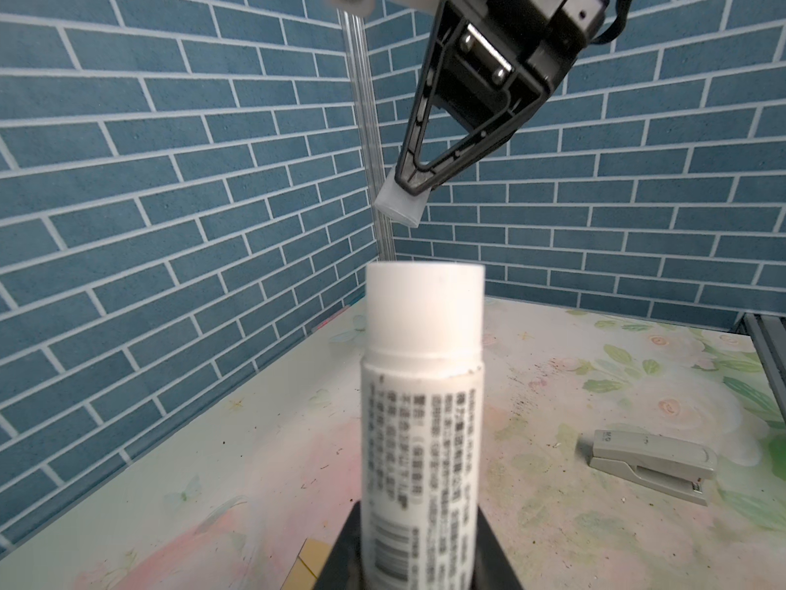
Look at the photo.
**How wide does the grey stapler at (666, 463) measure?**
Around 50 mm, I'd say.

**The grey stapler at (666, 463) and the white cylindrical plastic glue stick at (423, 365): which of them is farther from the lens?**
The grey stapler, by depth.

